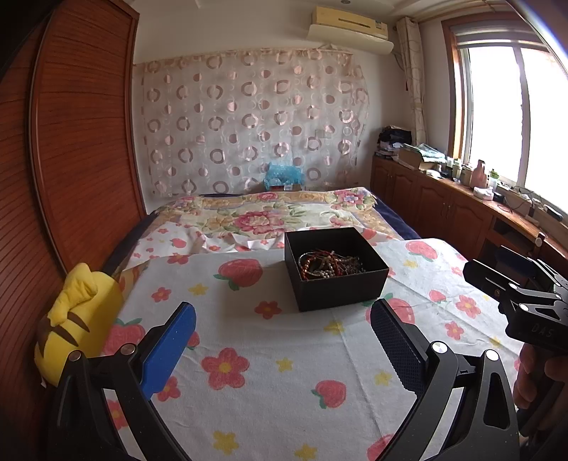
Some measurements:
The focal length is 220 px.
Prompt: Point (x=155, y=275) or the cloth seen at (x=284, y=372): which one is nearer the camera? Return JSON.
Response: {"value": "cloth seen at (x=284, y=372)"}

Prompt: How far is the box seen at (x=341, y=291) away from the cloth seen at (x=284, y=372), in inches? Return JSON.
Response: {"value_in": 5}

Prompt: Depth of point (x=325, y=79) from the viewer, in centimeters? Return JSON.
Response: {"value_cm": 165}

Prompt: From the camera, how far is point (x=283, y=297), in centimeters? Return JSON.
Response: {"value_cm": 31}

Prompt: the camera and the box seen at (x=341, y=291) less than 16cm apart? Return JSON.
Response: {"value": false}

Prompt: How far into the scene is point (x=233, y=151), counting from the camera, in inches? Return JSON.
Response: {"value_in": 75}

